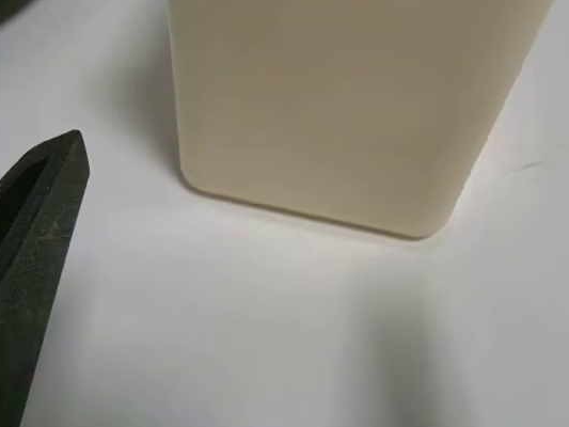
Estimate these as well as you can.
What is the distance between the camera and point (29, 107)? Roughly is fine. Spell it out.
twenty-seven centimetres
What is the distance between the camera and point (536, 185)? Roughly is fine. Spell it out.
twenty-six centimetres
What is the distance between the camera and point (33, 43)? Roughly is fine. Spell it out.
twenty-nine centimetres
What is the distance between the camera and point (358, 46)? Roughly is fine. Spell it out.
eighteen centimetres
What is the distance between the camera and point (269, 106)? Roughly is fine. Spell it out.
twenty centimetres
